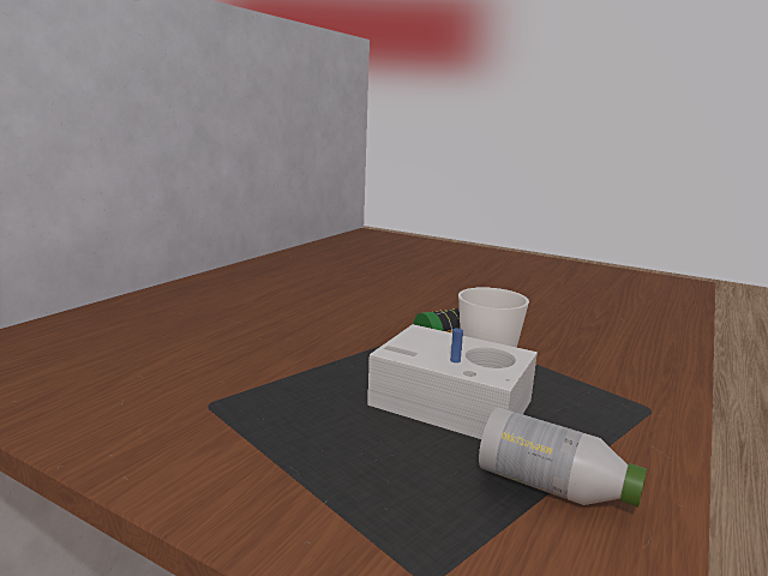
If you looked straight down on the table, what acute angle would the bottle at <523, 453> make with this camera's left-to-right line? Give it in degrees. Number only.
31
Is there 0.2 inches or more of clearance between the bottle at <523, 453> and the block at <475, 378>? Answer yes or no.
yes
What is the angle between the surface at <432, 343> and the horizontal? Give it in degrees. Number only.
0
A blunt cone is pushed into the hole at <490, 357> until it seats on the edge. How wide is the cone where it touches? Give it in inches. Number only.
2.0
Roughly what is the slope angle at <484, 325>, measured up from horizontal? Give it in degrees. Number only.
82
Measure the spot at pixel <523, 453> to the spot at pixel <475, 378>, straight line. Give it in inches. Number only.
3.8
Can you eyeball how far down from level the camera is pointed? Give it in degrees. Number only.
17
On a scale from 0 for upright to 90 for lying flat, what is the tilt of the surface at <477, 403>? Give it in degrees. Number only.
0
